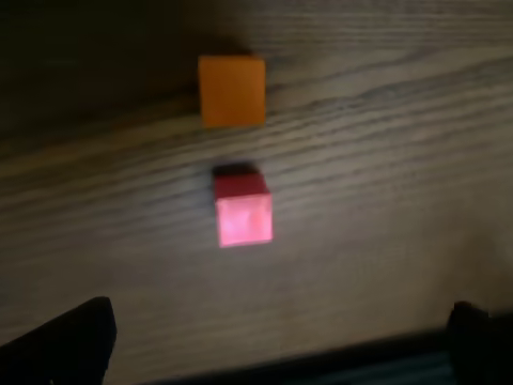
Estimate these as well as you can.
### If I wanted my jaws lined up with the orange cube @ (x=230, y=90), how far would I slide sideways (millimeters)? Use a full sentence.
Relative to the jaws, the side-to-side position of the orange cube @ (x=230, y=90) is 23 mm left.

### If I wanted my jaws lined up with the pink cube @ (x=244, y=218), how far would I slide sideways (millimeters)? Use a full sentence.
Relative to the jaws, the side-to-side position of the pink cube @ (x=244, y=218) is 19 mm left.

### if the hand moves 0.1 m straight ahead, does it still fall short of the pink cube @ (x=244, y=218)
No.

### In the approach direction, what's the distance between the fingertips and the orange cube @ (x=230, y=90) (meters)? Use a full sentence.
In the gripper's forward direction, the gap from the tips to the orange cube @ (x=230, y=90) measures 0.069 m.

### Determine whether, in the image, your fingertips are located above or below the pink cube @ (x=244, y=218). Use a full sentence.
In the image, the fingertips are below the pink cube @ (x=244, y=218).

